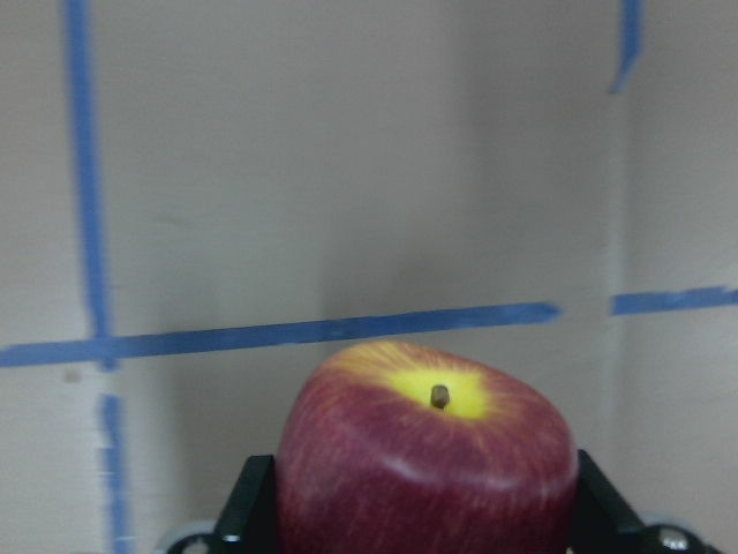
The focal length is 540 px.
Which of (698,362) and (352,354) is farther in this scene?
(698,362)

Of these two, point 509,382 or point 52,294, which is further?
point 52,294

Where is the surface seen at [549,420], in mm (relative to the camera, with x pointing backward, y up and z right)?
(-147, -39, 46)

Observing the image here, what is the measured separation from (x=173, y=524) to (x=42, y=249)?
0.15 metres

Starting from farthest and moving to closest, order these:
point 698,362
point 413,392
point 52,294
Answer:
point 698,362, point 52,294, point 413,392

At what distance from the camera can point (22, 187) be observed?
0.759ft

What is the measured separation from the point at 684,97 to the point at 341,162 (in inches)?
6.20

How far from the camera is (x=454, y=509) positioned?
0.12m

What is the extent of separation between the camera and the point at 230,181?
0.778ft

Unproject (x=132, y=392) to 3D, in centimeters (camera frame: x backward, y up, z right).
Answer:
(-25.5, -5.5, -11.7)

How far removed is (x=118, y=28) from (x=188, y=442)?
7.39 inches

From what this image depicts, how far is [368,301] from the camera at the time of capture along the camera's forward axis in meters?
0.25

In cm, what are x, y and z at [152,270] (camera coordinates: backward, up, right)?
(-24.3, 0.3, -10.2)

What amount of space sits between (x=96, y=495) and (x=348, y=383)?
0.640ft

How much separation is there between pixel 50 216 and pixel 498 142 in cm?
20.0

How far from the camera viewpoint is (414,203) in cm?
24.5

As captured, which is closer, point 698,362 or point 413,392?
point 413,392

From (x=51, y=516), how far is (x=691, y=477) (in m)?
0.33

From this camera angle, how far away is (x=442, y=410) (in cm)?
13.9

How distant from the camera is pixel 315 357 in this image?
258mm

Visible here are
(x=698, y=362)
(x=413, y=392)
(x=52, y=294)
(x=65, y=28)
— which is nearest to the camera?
(x=413, y=392)

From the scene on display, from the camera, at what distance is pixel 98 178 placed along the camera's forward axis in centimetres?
23.2

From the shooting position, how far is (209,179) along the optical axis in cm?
23.6
